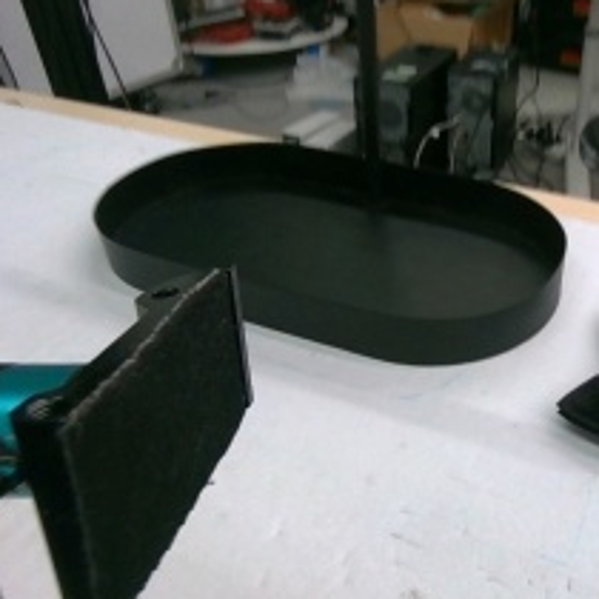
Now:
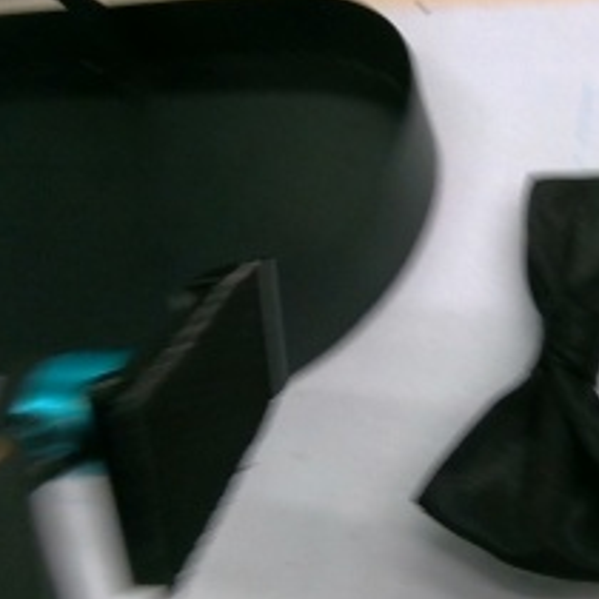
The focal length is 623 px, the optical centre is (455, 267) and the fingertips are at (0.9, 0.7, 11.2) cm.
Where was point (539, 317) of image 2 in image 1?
out of view
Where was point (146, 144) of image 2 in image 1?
[386, 238]
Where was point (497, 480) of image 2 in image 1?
[595, 404]
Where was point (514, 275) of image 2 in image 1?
out of view
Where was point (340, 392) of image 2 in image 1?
[505, 370]
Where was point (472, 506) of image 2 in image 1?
[582, 411]
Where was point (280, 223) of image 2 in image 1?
[470, 294]
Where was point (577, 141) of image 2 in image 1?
out of view
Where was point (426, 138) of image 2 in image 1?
[560, 275]
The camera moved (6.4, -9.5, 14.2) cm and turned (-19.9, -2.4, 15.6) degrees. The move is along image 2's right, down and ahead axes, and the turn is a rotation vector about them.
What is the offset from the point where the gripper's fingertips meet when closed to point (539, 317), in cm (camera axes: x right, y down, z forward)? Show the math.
Same point in image 1: out of view, so can't triangulate
Estimated depth: about 15.6 cm
Right of the camera = (x - centre x) * depth / focal length = (539 - 455) * 15.6 / 623 = 2.1 cm
Down from the camera = (y - centre y) * depth / focal length = (317 - 267) * 15.6 / 623 = 1.3 cm
Offset = (right, down, depth) - fingertips = (2.1, 1.3, 15.6) - (0.9, 0.7, 11.2) = (1.2, 0.6, 4.4) cm
Between the fingers? no
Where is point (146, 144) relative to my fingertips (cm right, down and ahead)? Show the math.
Same point in image 1: (386, 238)
Lens distortion: small
With the camera's turn undone = (386, 238) rotated by (19.9, 2.4, -15.6) degrees = (371, 30)
Disparity in x = 371 - 146 = 225 px
Pixels from centre = 371 - 455 = -84 px
Depth = (focal length * move right - pixels from centre * move ahead) / disparity = (623 * 6.4 - (-84) * 14.2) / 225 = (3987.2 - (-1192.8)) / 225 = 5180 / 225 = 23.0 cm
Right of the camera = (x - centre x) * depth / focal length = (146 - 455) * 23.0 / 623 = -11.4 cm
Down from the camera = (y - centre y) * depth / focal length = (144 - 267) * 23.0 / 623 = -4.5 cm
Offset = (right, down, depth) - fingertips = (-11.4, -4.5, 23.0) - (0.9, 0.7, 11.2) = (-12.3, -5.2, 11.8) cm
Between the fingers? no
